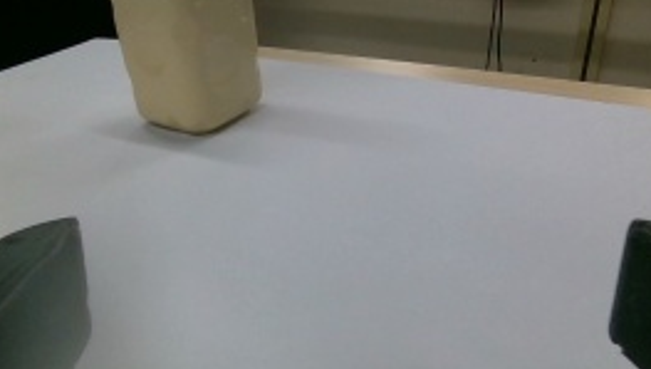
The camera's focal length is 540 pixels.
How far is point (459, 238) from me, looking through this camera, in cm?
26.8 cm
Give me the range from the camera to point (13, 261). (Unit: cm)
6.9 cm
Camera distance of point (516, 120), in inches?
15.2 in
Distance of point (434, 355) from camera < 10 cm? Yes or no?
no
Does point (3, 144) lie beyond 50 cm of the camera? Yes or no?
no
